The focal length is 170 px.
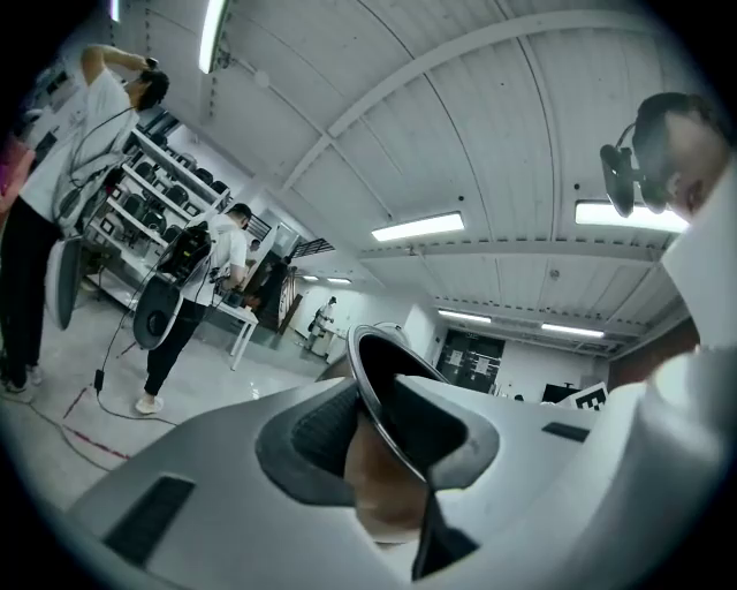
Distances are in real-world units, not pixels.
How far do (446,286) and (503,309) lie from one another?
1.336m

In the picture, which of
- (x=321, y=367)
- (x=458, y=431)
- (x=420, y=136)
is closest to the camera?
(x=458, y=431)

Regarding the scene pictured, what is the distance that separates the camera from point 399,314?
3.862m

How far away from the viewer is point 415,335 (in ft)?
12.889

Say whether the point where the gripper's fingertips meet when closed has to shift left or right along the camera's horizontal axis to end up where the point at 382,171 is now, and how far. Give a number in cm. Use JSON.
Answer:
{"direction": "right", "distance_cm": 10.1}

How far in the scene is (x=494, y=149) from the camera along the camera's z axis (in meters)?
1.015

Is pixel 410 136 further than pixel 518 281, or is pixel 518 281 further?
pixel 518 281

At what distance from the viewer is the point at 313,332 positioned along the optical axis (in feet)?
14.479

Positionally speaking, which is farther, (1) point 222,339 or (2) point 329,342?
(2) point 329,342

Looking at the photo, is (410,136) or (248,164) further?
(248,164)

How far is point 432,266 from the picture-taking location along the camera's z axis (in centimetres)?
308.5

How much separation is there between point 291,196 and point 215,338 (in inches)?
104.01

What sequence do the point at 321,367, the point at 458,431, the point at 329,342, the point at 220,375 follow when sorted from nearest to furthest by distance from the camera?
the point at 458,431 → the point at 220,375 → the point at 321,367 → the point at 329,342

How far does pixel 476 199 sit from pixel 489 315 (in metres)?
2.653

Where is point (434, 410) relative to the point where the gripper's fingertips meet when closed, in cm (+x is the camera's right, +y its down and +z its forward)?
(2.0, 0.0, -4.2)

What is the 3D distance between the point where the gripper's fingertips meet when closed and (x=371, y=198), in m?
2.482

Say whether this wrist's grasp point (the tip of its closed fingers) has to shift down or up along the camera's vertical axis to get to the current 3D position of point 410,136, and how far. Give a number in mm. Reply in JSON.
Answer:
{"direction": "up", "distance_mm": 1481}

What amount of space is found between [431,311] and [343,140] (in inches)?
157.16

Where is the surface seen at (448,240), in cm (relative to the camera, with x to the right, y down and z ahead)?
(106.7, -75.1, 229.4)

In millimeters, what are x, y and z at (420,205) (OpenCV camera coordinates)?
(587, -1079, 1968)

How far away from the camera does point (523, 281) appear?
7.407 ft

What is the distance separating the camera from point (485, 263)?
2.357 metres

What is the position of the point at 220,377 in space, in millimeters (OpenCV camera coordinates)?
(-1777, 983, 1516)

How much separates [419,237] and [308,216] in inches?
78.55

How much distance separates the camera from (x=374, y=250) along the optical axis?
3.426 m

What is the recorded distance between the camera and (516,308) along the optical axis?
2.961 m

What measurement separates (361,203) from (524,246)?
2210 millimetres
